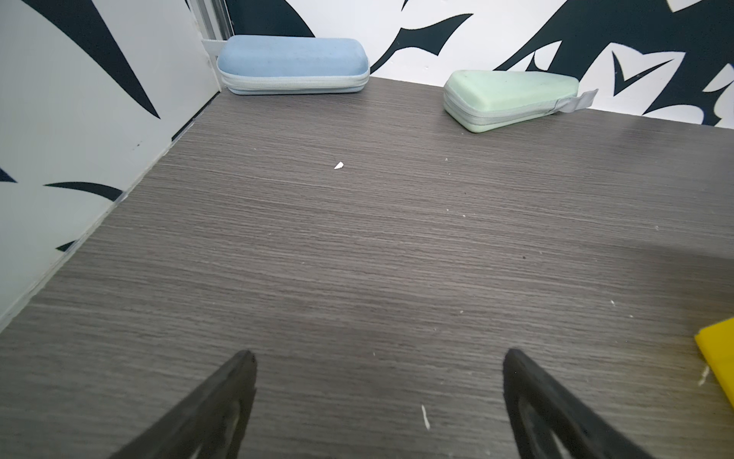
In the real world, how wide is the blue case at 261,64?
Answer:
74 millimetres
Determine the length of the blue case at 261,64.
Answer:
190 millimetres
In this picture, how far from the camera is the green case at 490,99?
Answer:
293 millimetres
